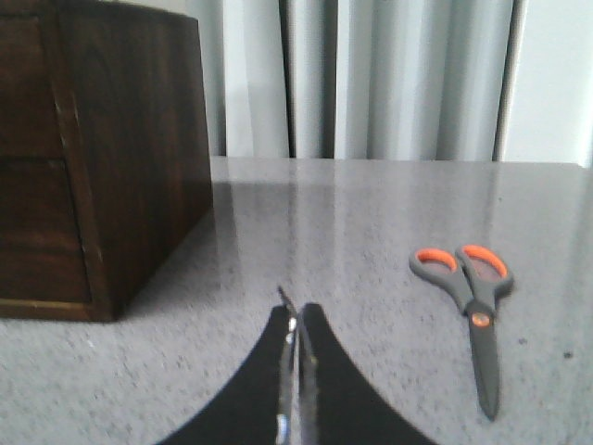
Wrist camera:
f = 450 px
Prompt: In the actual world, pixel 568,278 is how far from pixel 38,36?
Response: 41.3 centimeters

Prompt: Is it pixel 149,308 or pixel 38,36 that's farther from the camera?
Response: pixel 149,308

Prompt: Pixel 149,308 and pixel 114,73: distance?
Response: 16.8 centimeters

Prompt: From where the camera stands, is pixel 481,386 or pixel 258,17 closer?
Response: pixel 481,386

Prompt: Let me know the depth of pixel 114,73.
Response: 30.7 centimeters

